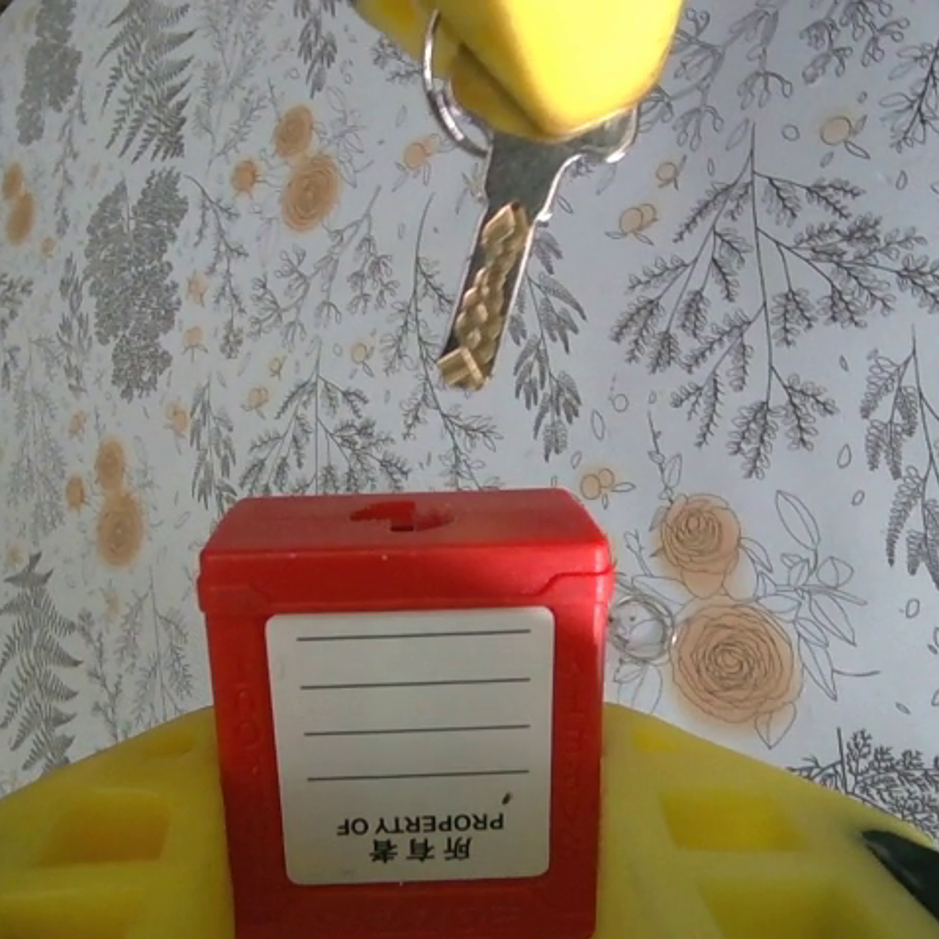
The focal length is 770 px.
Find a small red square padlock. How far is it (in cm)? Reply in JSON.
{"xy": [406, 645], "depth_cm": 7.0}
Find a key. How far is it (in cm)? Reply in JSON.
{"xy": [524, 167], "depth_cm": 9.3}
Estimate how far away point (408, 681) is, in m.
0.07
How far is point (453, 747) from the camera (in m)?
0.07
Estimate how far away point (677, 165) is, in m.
0.28
